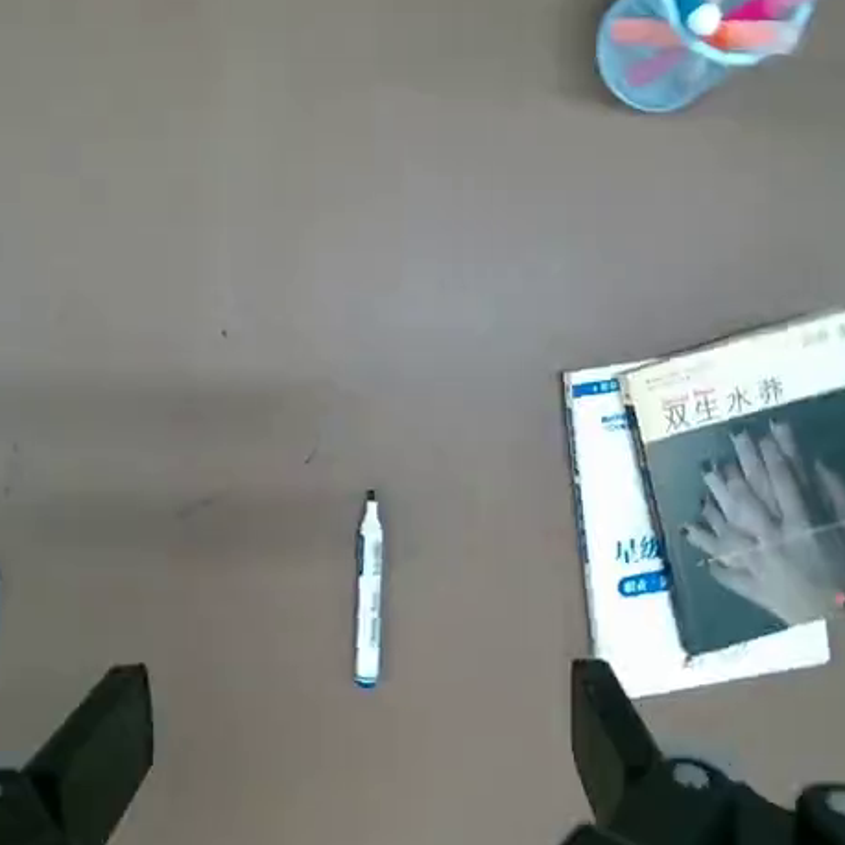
gripper tip distance to the marker at (x=369, y=600): 34.2 cm.
